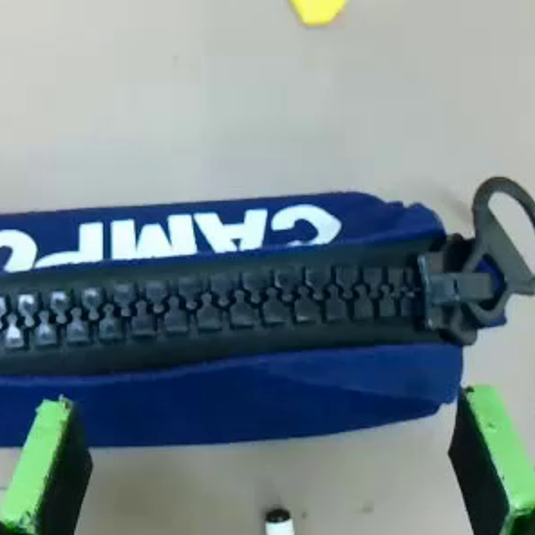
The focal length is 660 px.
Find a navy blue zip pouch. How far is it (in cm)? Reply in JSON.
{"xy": [324, 311], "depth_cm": 18.7}
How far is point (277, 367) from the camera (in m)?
0.185
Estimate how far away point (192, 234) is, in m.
0.209
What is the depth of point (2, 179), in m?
0.242
